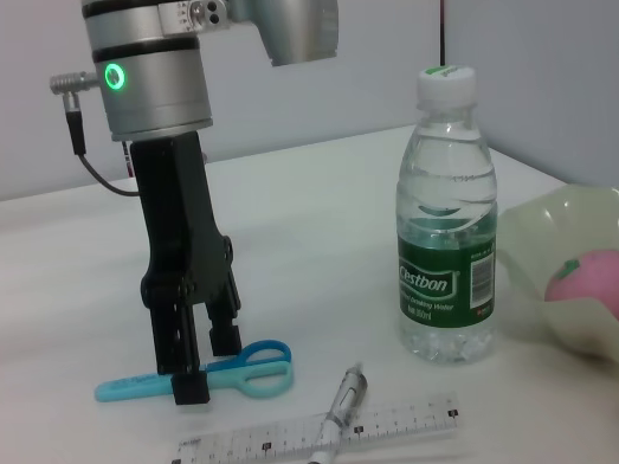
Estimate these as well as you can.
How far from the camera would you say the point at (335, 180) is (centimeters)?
The depth is 77.0 cm.
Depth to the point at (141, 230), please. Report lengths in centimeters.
I'd estimate 68.4 cm.
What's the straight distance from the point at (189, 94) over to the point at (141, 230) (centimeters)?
Around 33.8 cm, point to point.
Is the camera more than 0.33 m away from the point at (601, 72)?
yep
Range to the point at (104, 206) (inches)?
Somewhere near 29.4 in.
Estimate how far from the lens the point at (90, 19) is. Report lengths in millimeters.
353 mm.
